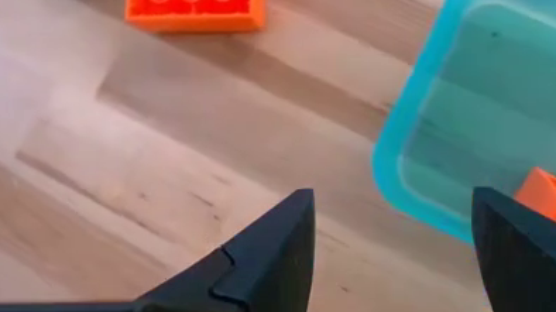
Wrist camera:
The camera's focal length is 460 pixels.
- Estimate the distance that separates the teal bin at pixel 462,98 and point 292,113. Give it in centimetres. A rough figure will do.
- About 9 cm.
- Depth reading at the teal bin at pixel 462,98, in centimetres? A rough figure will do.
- About 22 cm.
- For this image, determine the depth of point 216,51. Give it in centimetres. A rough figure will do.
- About 25 cm.
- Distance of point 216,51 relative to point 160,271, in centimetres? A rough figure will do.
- About 12 cm.
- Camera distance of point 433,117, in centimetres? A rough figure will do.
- About 22 cm.
